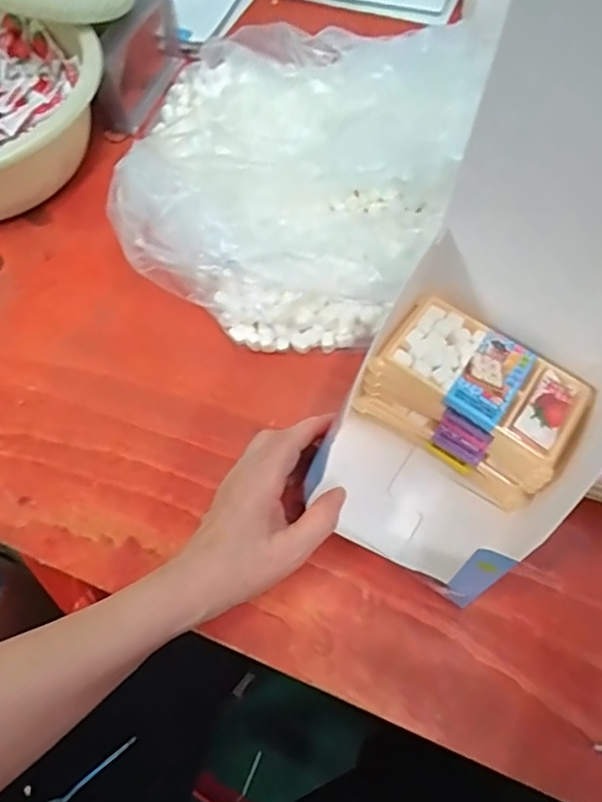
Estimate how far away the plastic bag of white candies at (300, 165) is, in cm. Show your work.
Endpoints: (111, 182), (454, 180)
Physical size ≈ 30.7 cm
Apparent size = sqrt((454 - 111)^2 + (182 - 180)^2) = 343 px
Focal length ≈ 570 px
Depth = focal length * physical size / apparent size = 570 * 30.7 / 343 = 51.0 cm
